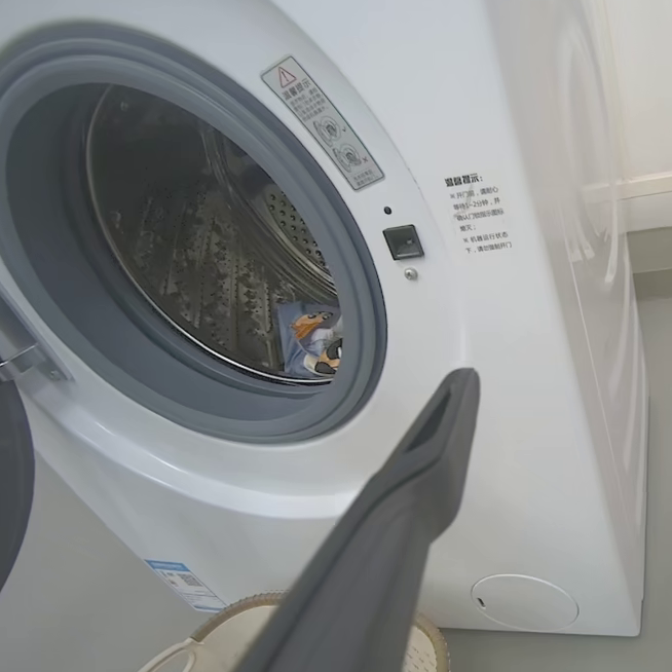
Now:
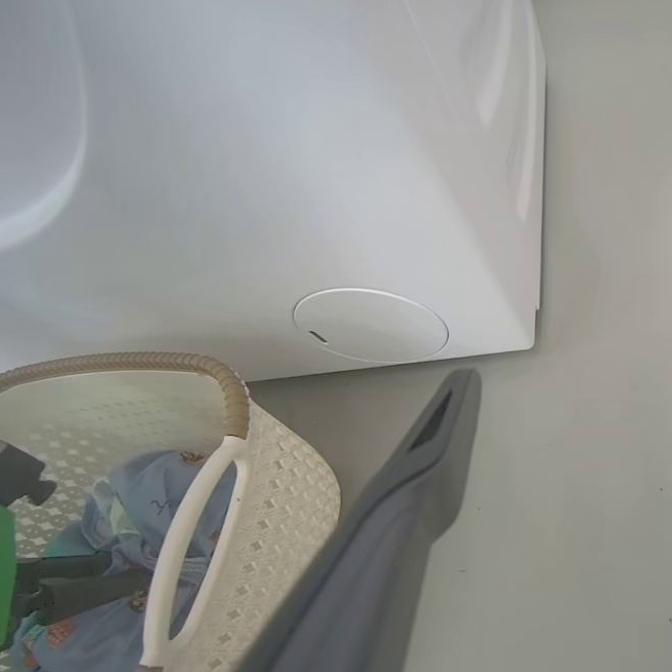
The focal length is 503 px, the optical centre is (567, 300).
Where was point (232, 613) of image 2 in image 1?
out of view
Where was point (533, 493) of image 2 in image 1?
out of view
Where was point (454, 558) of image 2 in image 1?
out of view
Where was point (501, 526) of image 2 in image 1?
out of view
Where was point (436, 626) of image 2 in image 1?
out of view
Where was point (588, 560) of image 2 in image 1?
out of view
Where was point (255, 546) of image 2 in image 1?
out of view
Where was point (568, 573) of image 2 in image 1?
out of view
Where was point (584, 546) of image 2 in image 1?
out of view
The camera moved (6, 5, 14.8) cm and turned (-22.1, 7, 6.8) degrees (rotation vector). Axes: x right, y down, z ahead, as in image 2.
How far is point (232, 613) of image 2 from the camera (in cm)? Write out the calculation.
In image 1: out of view, so can't triangulate
Depth ≈ 25.3 cm
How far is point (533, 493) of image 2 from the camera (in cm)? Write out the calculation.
In image 1: out of view, so can't triangulate
Depth ≈ 38.5 cm
